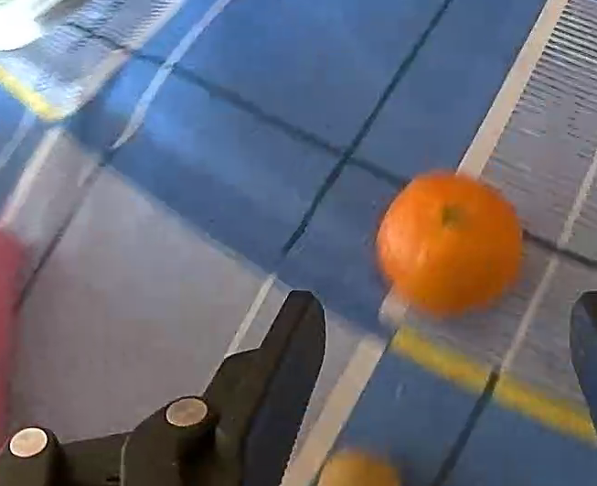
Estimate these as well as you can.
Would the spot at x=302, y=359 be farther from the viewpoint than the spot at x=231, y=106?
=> No
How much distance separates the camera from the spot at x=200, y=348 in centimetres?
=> 19cm
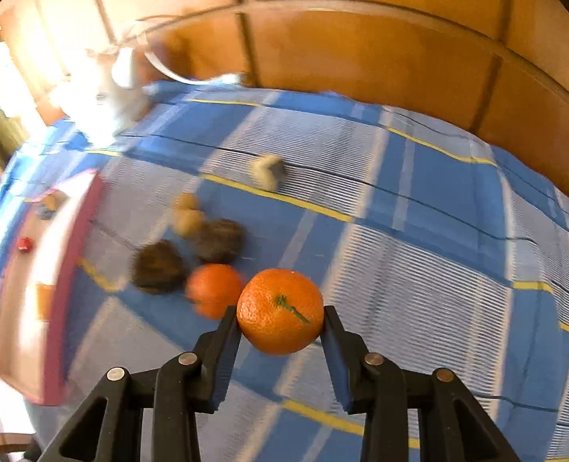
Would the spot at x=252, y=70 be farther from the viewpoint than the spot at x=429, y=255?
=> Yes
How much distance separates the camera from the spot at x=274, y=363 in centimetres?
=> 15cm
